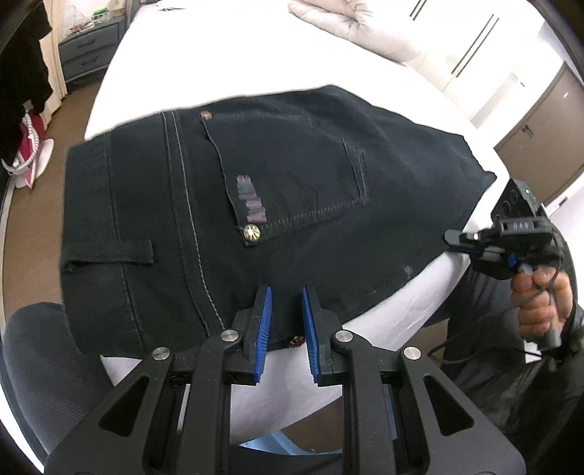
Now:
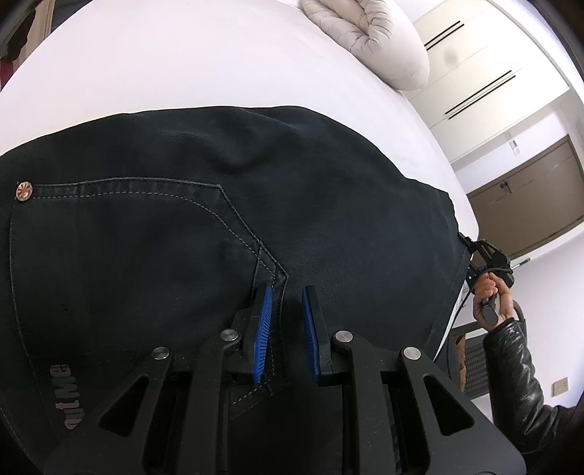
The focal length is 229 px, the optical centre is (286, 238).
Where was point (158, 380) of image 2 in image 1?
on the gripper
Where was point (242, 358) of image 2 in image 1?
on the gripper
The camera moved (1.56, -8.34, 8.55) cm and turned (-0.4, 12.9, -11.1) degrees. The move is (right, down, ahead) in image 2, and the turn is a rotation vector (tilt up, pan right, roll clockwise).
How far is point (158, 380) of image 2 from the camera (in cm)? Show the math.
In image 1: it moves with the camera, so can't triangulate
Depth by eye ≈ 5.1 cm
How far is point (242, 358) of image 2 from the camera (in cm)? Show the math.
In image 1: it moves with the camera, so can't triangulate
Depth by eye ≈ 6.7 cm
